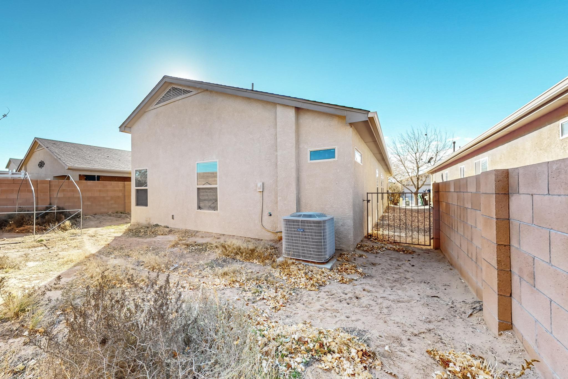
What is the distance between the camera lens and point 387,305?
9.43 ft

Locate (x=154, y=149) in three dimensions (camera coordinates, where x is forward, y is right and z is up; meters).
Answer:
(8.76, -5.40, 1.65)

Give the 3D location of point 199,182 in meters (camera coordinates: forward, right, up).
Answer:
(7.64, -3.07, 0.26)

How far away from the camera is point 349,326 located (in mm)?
2408

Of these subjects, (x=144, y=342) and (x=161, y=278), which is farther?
(x=161, y=278)

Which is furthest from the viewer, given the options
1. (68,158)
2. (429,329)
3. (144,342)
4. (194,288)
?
(68,158)

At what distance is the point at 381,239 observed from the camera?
6910 millimetres

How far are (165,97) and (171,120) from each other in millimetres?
1082

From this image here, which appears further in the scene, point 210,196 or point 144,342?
point 210,196

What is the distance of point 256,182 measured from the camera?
6.45 metres

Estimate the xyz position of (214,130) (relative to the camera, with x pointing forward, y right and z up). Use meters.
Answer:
(7.26, -2.40, 2.03)

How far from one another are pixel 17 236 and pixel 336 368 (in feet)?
36.3

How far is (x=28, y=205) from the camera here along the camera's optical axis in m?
9.34

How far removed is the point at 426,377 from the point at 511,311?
122cm

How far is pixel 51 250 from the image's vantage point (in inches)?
226

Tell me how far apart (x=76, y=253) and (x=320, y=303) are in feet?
20.3

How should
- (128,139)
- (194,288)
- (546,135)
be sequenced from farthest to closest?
(128,139) → (546,135) → (194,288)

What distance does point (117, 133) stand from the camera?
1068cm

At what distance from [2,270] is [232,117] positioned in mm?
6226

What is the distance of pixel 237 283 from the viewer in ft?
12.0

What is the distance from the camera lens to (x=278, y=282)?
373 cm

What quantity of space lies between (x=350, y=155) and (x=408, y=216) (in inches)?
395

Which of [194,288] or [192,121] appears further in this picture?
[192,121]
